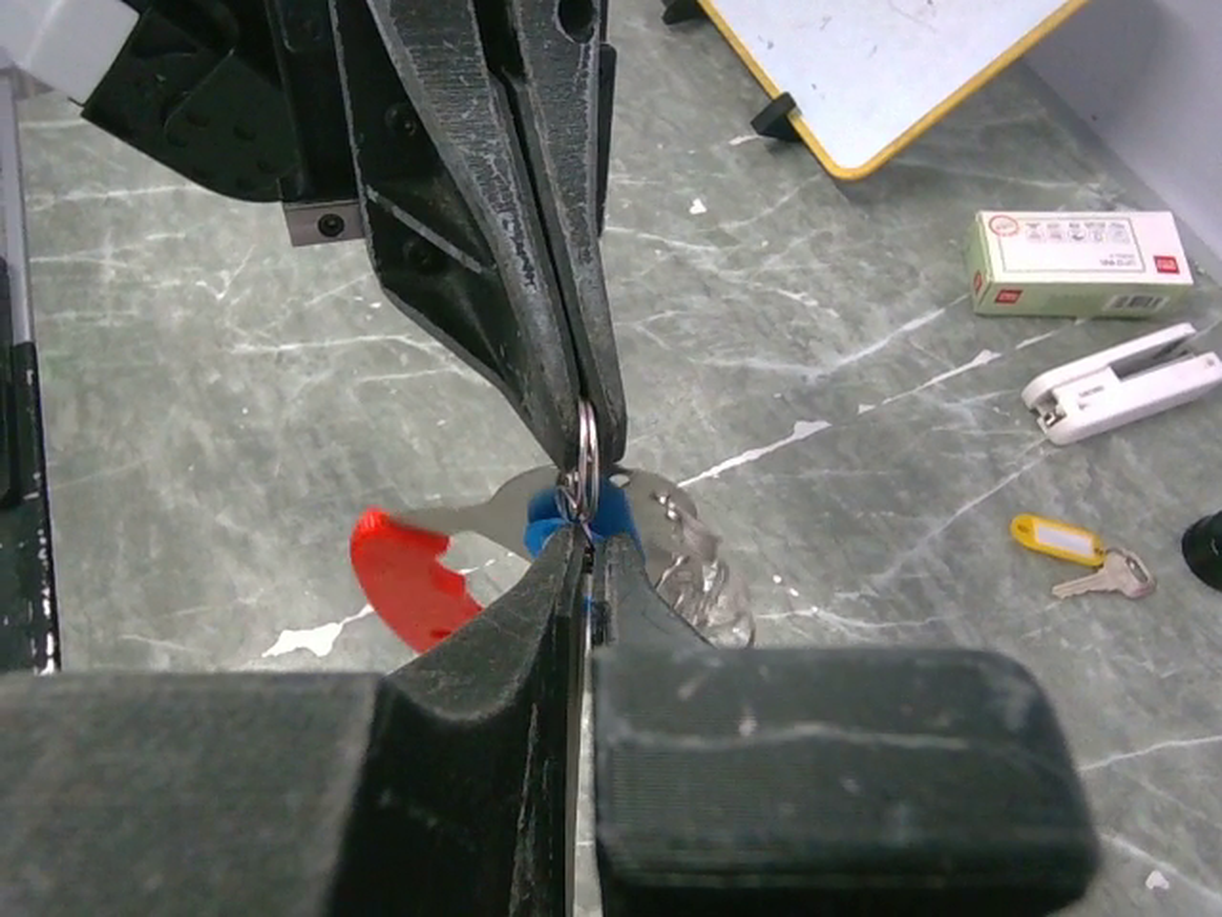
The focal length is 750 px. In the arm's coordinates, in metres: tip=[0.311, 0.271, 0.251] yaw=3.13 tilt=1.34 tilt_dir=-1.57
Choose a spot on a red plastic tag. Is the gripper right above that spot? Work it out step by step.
Red plastic tag: pixel (413, 591)
Spot straight below the gripper: (637, 705)
Gap right in the picture: about -0.050 m
Gap up in the picture: about -0.002 m
Picture right, in the arm's axes = (cos(yaw), sin(yaw)) = (cos(3.13), sin(3.13)) = (-1.000, 0.012)
Picture up, in the arm's axes = (-sin(yaw), cos(yaw)) = (-0.012, -1.000)
Move = gap right * picture right + gap up * picture up = -0.050 * (-1.000, 0.012) + (-0.002) * (-0.012, -1.000) = (0.050, 0.001) m
New position = tip + move = (0.311, 0.271) + (0.050, 0.001) = (0.361, 0.272) m
Length of the move = sqrt(0.050^2 + 0.001^2) = 0.050 m
Lined up (within 0.02 m)? 0.050 >= 0.02, so no
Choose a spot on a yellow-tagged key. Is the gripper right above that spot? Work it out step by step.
Yellow-tagged key: pixel (1058, 539)
Spot straight below the gripper: (637, 705)
Gap right in the picture: about 0.221 m
Gap up in the picture: about 0.082 m
Picture right, in the arm's axes = (cos(yaw), sin(yaw)) = (cos(3.13), sin(3.13)) = (-1.000, 0.012)
Picture up, in the arm's axes = (-sin(yaw), cos(yaw)) = (-0.012, -1.000)
Move = gap right * picture right + gap up * picture up = 0.221 * (-1.000, 0.012) + 0.082 * (-0.012, -1.000) = (-0.222, -0.079) m
New position = tip + move = (0.311, 0.271) + (-0.222, -0.079) = (0.089, 0.192) m
Length of the move = sqrt((-0.222)^2 + (-0.079)^2) = 0.236 m
Lined up (within 0.02 m)? 0.236 >= 0.02, so no
